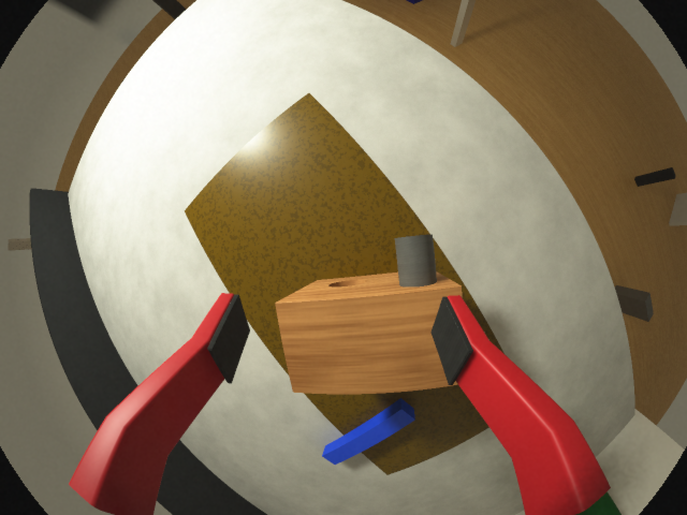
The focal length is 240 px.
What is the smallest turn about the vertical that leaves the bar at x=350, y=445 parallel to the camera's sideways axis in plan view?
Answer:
47°
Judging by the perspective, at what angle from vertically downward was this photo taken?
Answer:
10°
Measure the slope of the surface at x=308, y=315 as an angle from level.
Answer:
0°
